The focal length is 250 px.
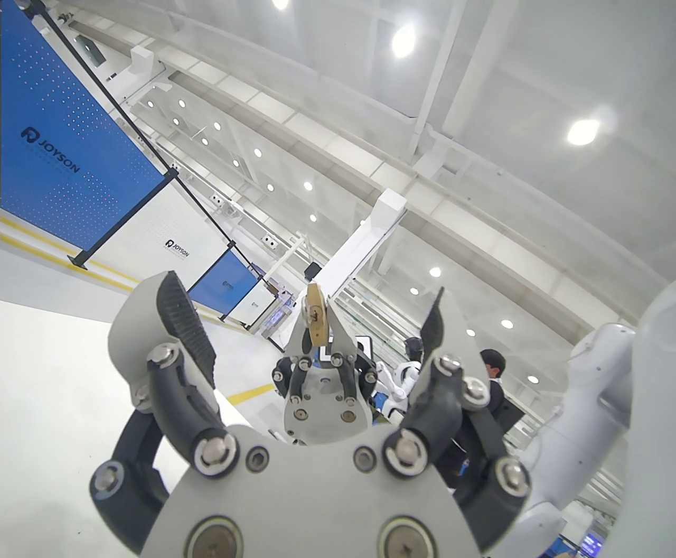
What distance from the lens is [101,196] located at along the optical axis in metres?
1.903

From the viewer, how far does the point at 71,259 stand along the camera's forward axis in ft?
6.429

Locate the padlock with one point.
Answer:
[315, 316]

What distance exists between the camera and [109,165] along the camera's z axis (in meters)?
1.814

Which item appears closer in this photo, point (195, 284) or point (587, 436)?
point (587, 436)

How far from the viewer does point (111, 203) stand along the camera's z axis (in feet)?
6.535

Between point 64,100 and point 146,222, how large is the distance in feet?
3.772

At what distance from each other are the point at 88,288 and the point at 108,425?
2162mm

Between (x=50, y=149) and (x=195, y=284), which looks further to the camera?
(x=195, y=284)

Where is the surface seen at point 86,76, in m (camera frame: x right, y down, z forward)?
(-1.439, -1.265, 1.384)

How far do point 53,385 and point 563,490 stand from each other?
25.95 inches

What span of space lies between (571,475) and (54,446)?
0.605 metres

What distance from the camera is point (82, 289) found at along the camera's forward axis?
5.797 ft

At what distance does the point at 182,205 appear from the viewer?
2.581 m

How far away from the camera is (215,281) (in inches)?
152.72

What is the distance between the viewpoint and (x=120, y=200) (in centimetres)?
204.5

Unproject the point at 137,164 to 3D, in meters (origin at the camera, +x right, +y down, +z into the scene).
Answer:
(-1.483, -0.957, 1.978)
